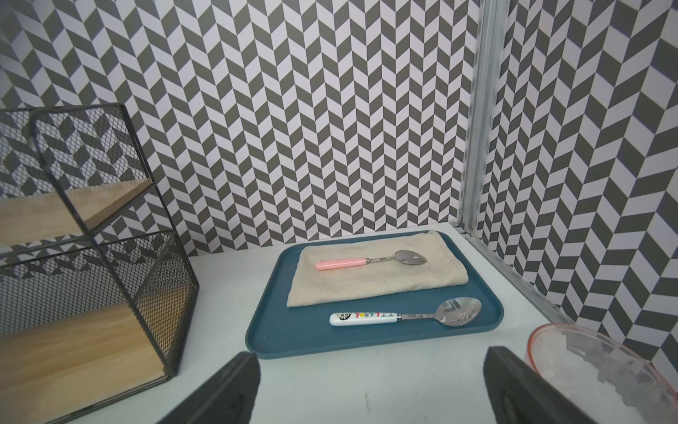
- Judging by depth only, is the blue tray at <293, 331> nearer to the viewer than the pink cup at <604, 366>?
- no
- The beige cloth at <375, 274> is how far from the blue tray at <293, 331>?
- 5.4 inches
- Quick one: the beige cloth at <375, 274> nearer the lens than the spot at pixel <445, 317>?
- no
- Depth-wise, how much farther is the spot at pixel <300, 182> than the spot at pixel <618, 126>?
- 8.8 inches
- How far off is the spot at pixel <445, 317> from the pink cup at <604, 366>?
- 5.2 inches
